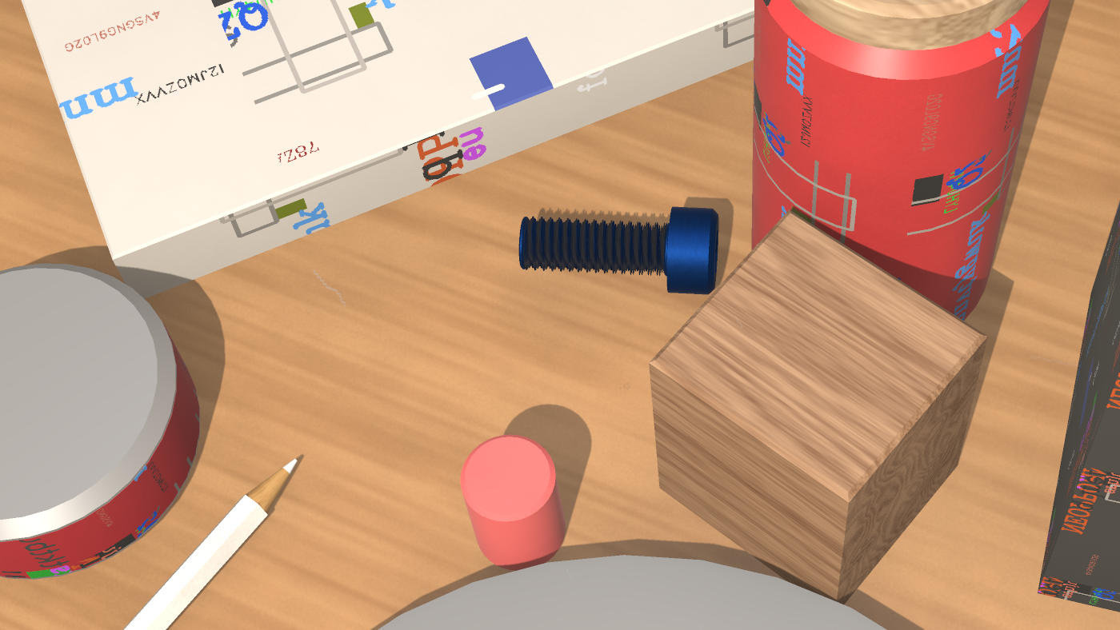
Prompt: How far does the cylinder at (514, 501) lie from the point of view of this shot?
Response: The depth of the cylinder at (514, 501) is 481 millimetres.

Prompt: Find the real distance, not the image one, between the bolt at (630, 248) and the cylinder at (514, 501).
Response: As the crow flies, the bolt at (630, 248) to the cylinder at (514, 501) is 92 millimetres.

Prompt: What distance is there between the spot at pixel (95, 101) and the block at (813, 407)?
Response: The direct distance between the spot at pixel (95, 101) and the block at (813, 407) works out to 251 millimetres.

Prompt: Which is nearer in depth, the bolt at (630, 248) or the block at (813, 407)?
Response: Checking the bolt at (630, 248) against the block at (813, 407), the one with less depth is the block.

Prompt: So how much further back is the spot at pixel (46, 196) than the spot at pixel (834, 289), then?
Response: Relative to the spot at pixel (834, 289), the spot at pixel (46, 196) is further back by 126 millimetres.

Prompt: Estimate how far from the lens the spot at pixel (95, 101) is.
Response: The image puts the spot at pixel (95, 101) at a depth of 569 millimetres.

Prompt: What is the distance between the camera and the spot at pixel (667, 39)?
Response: The estimated depth of the spot at pixel (667, 39) from the camera is 563 millimetres.

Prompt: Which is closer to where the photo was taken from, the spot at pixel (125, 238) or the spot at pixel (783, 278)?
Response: Comparing how far the spot at pixel (125, 238) and the spot at pixel (783, 278) are from the camera, the nearer is the spot at pixel (783, 278).

